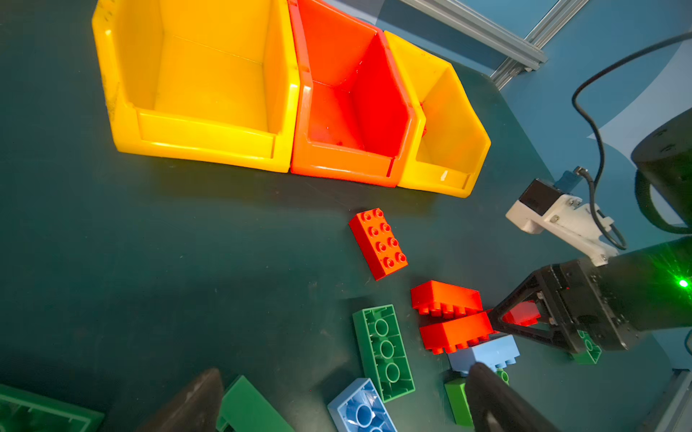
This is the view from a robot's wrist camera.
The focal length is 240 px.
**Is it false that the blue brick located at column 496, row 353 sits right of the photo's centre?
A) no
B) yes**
A) no

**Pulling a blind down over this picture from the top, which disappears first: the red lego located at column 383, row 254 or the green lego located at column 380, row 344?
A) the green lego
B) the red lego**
B) the red lego

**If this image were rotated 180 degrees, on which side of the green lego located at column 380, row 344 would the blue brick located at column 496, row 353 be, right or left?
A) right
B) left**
B) left

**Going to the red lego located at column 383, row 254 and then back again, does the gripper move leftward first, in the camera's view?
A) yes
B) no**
B) no

